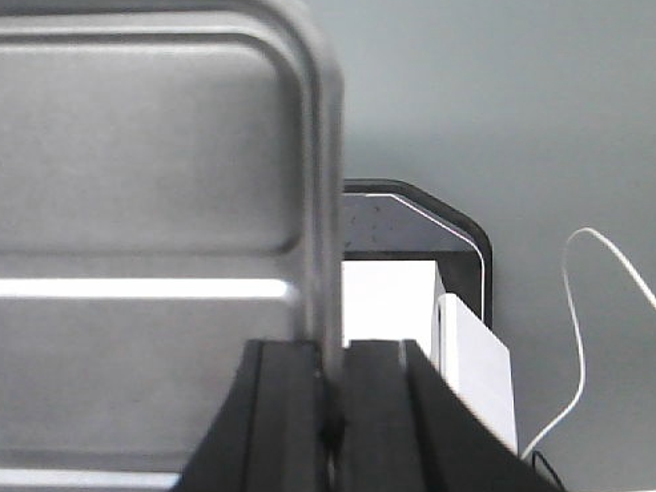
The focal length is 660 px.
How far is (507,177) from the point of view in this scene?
940 mm

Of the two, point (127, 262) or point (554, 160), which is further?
point (554, 160)

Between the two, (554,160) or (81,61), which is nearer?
(81,61)

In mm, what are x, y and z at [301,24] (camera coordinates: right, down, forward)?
(-5, -38, 111)

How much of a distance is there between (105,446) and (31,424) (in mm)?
17

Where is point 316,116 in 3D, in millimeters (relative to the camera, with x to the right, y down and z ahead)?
(-2, -24, 117)

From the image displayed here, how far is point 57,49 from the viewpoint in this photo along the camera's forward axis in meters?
0.12

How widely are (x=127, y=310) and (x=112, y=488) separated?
0.04 m

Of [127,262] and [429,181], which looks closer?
[127,262]

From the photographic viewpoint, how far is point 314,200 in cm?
12.4

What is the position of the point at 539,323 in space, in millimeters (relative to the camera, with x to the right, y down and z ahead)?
(396, 145, 1236)

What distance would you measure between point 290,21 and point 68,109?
45 mm

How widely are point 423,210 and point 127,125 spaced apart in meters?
0.97

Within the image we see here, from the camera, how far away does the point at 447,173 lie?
952 millimetres

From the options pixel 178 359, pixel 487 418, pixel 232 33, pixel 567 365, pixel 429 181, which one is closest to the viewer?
pixel 232 33

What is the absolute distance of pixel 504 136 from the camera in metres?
0.92

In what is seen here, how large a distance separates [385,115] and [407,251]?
235mm

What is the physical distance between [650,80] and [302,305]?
36.45 inches

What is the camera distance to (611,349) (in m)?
1.06

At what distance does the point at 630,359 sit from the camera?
1089 mm

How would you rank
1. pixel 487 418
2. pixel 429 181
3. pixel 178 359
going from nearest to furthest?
pixel 178 359
pixel 487 418
pixel 429 181

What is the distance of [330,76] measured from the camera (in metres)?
0.11

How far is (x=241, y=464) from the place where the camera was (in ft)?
0.28
